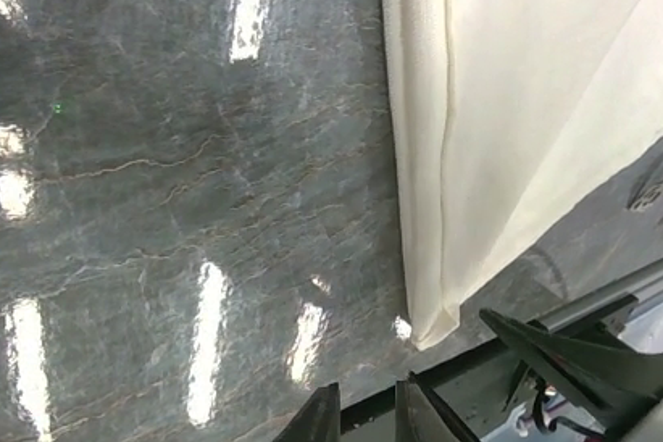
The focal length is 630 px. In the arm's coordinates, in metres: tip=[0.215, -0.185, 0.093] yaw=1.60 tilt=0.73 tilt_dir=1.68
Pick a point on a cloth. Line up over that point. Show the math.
Cloth: pixel (544, 45)
Going straight down, the gripper lands at: (178, 221)
Error right in the picture ≈ 0.175 m
Error up in the picture ≈ 0.002 m
Picture right, in the arm's axes = (cos(yaw), sin(yaw)) = (cos(1.60), sin(1.60)) = (-0.029, 1.000)
Picture up, in the arm's axes = (-sin(yaw), cos(yaw)) = (-1.000, -0.029)
Move = error right * picture right + error up * picture up = 0.175 * (-0.029, 1.000) + 0.002 * (-1.000, -0.029) = (-0.007, 0.175) m
Target = tip + move = (0.215, -0.185) + (-0.007, 0.175) = (0.208, -0.010) m
Distance to move = sqrt((-0.007)^2 + 0.175^2) = 0.175 m
Lined up before moving (within 0.02 m)? 0.175 >= 0.02, so no
